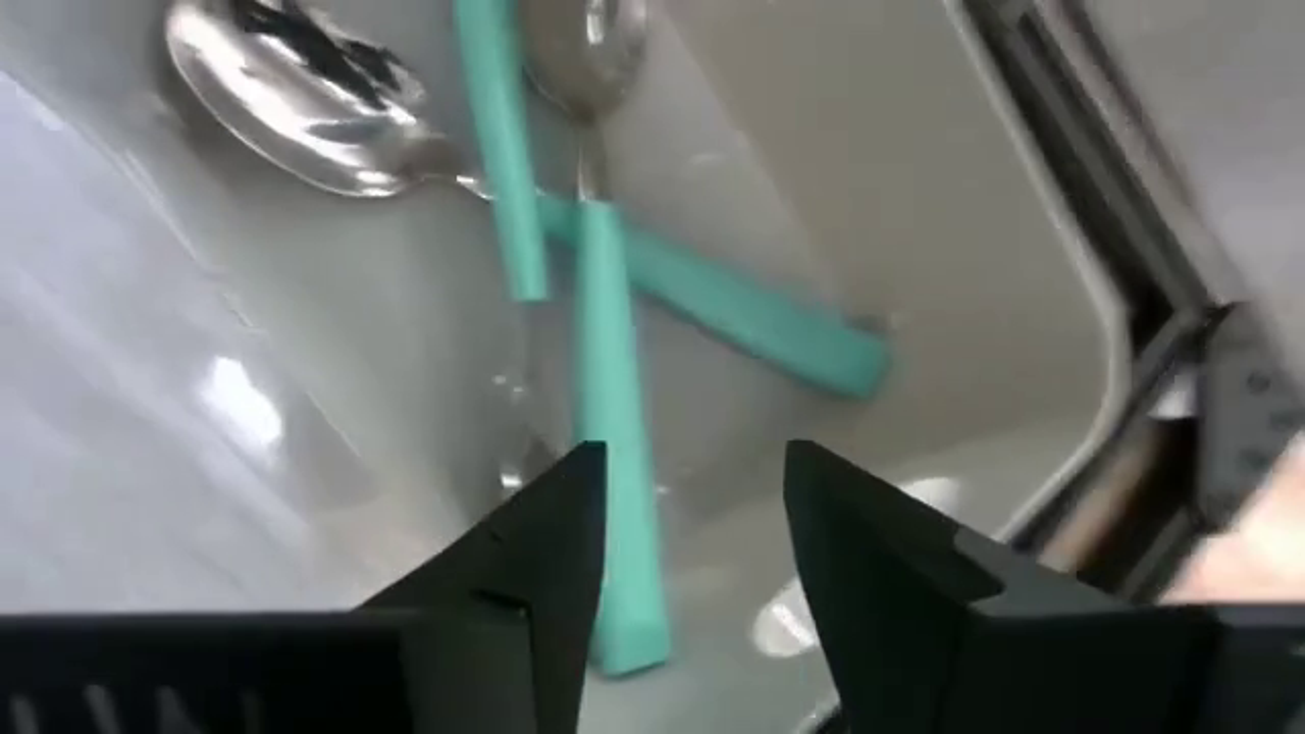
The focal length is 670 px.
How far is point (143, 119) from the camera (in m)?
0.161
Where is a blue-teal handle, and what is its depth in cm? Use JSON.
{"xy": [633, 628], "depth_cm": 14.8}
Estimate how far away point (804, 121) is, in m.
0.175
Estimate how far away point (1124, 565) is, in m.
0.235
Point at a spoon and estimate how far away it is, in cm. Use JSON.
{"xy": [586, 33], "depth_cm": 15.9}
